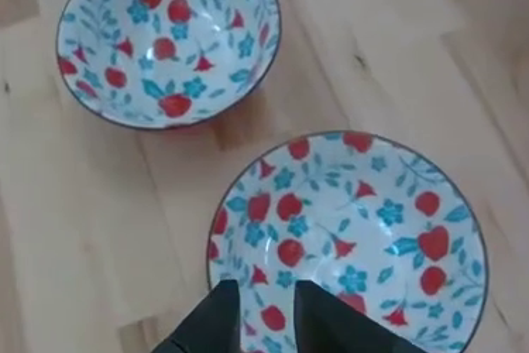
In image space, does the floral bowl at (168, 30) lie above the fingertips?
yes
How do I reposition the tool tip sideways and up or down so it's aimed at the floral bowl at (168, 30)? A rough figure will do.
left: 4 centimeters; up: 6 centimeters
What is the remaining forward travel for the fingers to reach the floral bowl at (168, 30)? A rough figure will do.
approximately 22 centimeters
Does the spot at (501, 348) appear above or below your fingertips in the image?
below
